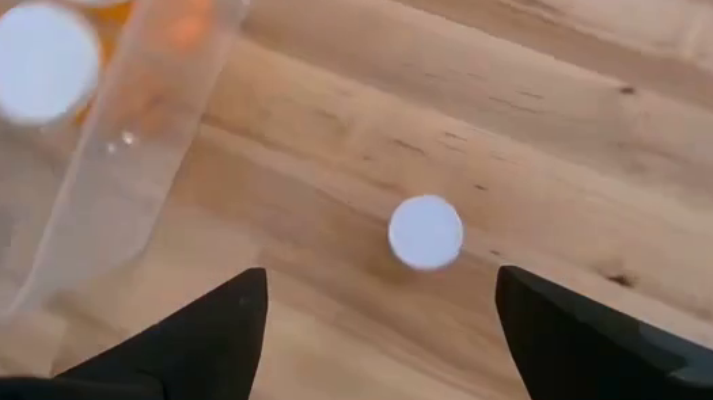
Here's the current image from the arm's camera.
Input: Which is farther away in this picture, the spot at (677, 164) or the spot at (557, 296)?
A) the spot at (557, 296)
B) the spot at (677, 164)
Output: B
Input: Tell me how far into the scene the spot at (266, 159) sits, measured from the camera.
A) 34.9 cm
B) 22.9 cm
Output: B
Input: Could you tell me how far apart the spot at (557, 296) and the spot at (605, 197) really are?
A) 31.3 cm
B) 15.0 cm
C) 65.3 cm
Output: B
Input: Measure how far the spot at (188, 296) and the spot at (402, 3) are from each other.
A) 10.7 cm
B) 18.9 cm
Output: B
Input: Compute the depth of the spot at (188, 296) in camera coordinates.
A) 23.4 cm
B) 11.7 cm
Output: A
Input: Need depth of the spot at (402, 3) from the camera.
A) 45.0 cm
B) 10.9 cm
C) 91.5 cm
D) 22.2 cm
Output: D
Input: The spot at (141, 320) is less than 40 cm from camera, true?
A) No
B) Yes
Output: B
